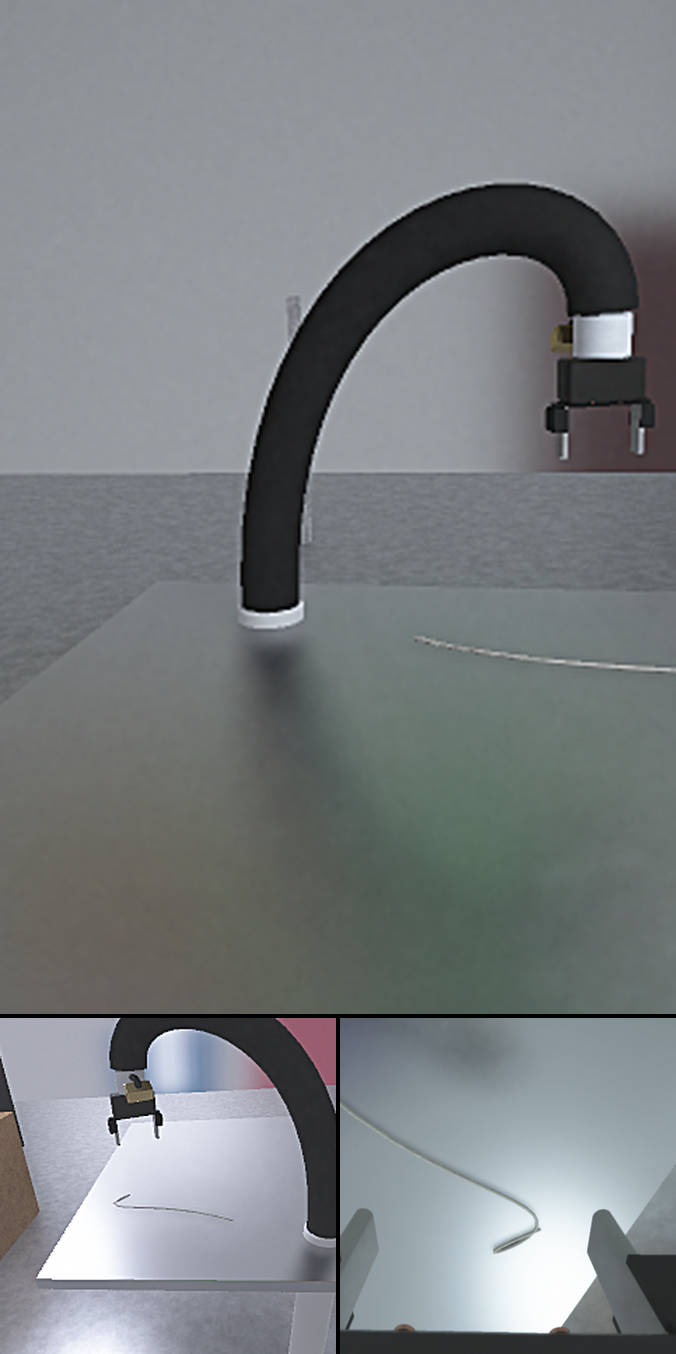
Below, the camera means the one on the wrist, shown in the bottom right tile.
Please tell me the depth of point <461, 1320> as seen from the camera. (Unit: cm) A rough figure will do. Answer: 48 cm
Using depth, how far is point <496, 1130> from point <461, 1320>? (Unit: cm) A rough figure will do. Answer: 28 cm
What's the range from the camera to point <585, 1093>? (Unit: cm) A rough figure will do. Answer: 35 cm
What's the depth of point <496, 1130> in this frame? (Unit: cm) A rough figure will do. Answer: 36 cm
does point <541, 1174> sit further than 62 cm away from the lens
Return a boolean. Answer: False
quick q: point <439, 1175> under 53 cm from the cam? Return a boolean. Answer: True
